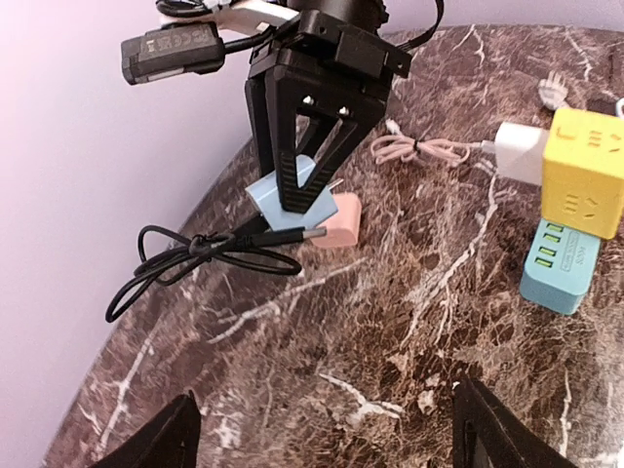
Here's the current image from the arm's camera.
**Question:** Is the teal power strip left or right of the gripper, and by how much?
a. left 0.164 m
b. right 0.164 m
**Answer:** b

**Question:** Which direction along the image's vertical axis must the gripper shift to point at the light-blue adapter?
a. down
b. up
**Answer:** b

**Question:** How far is the white charger from my fingertips?
a. 0.105 m
b. 0.216 m
**Answer:** b

**Question:** hmm, the yellow cube... left of my hand or right?
a. right
b. left
**Answer:** a

**Question:** How should I move, left or right, to get my gripper in line with the light-blue adapter?
a. right
b. left
**Answer:** b

**Question:** How far is the teal power strip beyond where the jaws currently end, along the gripper axis?
a. 0.172 m
b. 0.090 m
**Answer:** b

**Question:** From the gripper's perspective, how far above or below its aim is the yellow cube?
a. up 0.052 m
b. down 0.052 m
**Answer:** a

